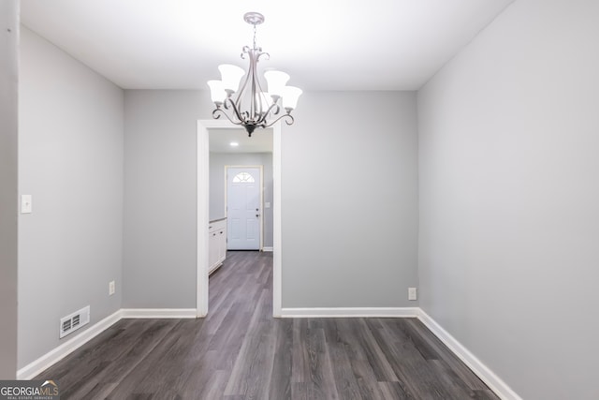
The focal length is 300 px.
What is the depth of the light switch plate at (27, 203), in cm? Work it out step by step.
Edges: (26, 194), (26, 213)
Real size ≈ 13.2 cm
Size in pixels = 213 - 194 = 19 px
Depth = focal length · real size / size in pixels = 300 · 13.2 / 19 = 208.4 cm
